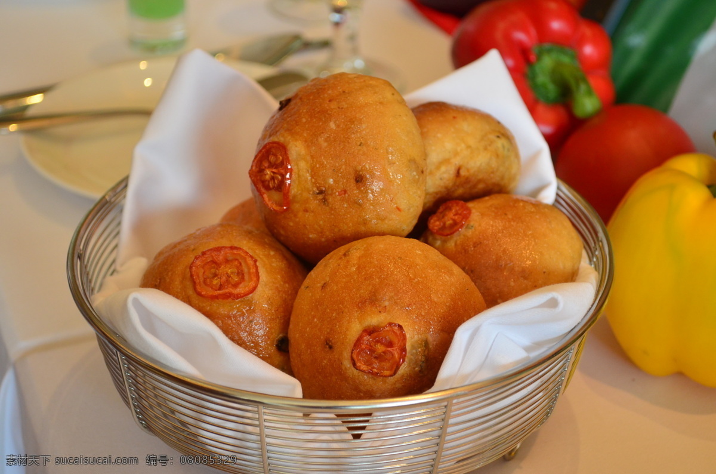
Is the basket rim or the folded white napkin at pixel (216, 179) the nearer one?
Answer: the basket rim
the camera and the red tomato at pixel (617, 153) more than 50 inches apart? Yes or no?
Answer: no
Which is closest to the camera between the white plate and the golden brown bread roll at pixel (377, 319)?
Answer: the golden brown bread roll
